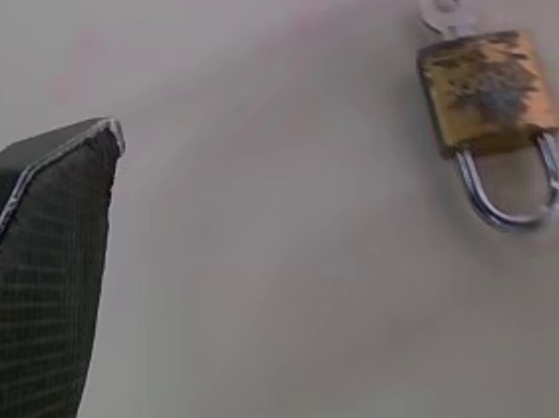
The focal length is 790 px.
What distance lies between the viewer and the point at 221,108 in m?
0.162

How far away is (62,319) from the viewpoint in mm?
81

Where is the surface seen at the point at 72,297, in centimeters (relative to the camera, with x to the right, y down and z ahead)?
(-2.2, 0.9, 8.5)

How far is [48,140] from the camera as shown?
9.0cm

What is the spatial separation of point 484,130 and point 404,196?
0.020 m

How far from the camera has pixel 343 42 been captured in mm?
168

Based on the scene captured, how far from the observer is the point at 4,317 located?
0.222 ft

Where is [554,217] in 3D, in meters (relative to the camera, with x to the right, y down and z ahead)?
(0.052, 0.002, 0.147)

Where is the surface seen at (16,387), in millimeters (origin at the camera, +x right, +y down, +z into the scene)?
(-22, 15, 70)

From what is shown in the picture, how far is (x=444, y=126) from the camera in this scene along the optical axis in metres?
0.152

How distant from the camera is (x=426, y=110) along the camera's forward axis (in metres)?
0.161

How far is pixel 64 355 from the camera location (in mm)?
82

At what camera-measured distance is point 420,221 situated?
0.151m
